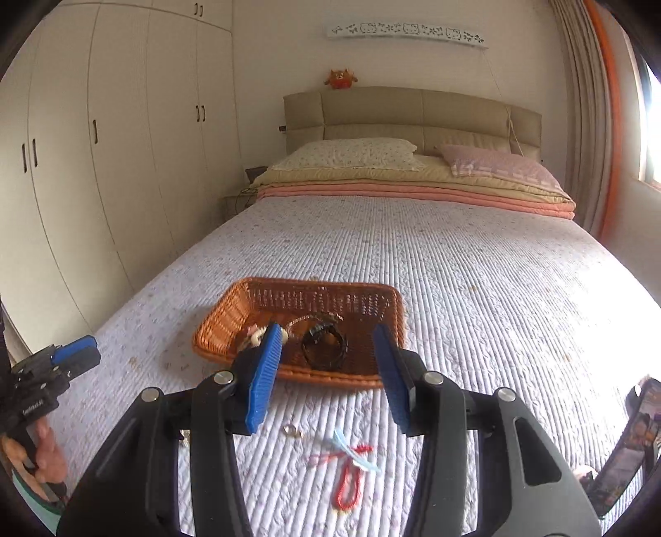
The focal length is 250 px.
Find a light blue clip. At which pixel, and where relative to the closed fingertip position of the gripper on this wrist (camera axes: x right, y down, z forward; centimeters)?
(356, 457), offset (2.9, 17.6, 9.9)

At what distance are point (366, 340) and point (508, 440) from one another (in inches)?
13.42

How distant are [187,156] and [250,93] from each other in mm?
795

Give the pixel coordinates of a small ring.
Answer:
(291, 431)

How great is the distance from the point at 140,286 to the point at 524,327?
1.62m

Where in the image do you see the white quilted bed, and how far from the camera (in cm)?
[455, 269], 55.6 cm

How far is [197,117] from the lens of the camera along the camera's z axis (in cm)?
136.6

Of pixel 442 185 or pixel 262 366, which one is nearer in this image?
pixel 262 366

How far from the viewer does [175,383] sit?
0.32m

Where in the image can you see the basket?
[298,376]

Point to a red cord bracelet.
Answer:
[349, 483]

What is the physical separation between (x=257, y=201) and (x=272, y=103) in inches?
41.04

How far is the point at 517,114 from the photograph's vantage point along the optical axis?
115.0 cm

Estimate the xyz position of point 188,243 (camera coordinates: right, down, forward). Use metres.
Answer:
(-0.939, -0.172, 1.515)

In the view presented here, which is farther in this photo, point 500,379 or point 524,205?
point 524,205

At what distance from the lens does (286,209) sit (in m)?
1.02

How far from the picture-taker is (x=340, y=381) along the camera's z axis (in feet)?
0.85

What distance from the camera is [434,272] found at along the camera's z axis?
21.71 inches

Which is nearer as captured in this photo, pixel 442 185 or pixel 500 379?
pixel 500 379

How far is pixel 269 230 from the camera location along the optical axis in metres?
0.83

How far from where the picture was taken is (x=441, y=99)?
1.28 metres

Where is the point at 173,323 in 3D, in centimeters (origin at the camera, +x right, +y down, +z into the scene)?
(-31.6, 11.0, 43.9)
